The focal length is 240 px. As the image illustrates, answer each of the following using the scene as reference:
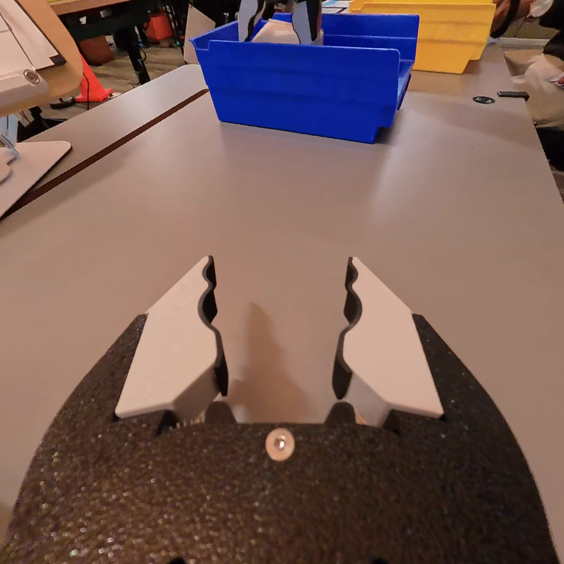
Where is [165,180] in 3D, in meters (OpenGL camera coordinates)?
(-0.154, 0.135, -0.313)

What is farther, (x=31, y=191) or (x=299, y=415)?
(x=31, y=191)

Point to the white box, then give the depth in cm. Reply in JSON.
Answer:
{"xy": [276, 32], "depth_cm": 39.4}

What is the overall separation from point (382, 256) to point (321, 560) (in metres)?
0.216

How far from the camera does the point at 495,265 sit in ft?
0.693

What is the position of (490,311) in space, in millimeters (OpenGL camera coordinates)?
(163, -23, -186)

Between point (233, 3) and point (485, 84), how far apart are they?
135.11 inches

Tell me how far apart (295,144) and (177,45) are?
17.358 feet

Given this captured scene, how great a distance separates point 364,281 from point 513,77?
1.200 meters

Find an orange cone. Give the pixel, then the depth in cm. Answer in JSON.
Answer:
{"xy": [91, 82], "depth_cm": 247.5}

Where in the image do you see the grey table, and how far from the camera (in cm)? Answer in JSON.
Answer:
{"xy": [274, 189], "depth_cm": 29.2}

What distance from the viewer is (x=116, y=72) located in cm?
313.6

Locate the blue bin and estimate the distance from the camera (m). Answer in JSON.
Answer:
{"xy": [302, 91], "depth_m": 0.323}

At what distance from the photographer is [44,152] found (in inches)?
14.25

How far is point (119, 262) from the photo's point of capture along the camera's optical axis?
0.760 feet

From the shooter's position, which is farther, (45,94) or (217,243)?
(45,94)

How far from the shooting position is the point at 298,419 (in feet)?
0.488

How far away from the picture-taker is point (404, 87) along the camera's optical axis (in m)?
0.364

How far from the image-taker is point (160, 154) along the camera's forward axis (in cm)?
35.3

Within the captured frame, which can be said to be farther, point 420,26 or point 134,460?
point 420,26

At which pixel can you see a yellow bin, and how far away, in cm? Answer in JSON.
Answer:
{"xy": [442, 39], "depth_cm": 48.7}

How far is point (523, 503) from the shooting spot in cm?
4.5
